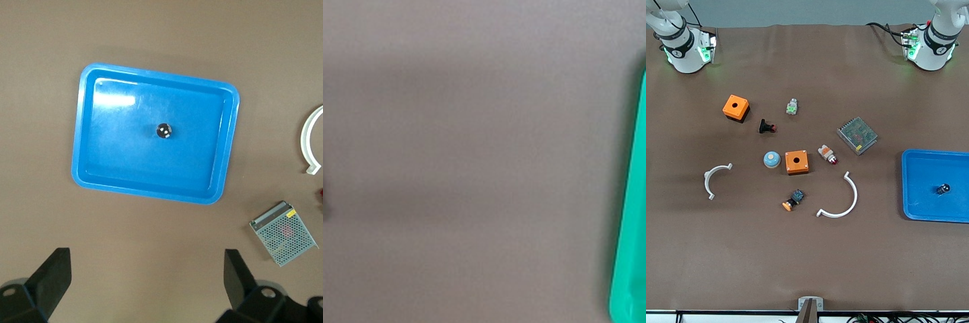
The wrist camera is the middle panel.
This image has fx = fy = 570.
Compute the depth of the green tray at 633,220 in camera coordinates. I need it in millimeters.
476 mm
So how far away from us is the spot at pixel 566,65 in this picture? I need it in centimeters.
46.9 cm
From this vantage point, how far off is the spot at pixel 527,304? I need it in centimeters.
52.0 cm
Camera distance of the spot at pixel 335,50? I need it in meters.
0.474 m
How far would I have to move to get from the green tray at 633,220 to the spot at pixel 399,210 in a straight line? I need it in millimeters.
205 mm
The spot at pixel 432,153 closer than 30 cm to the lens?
No
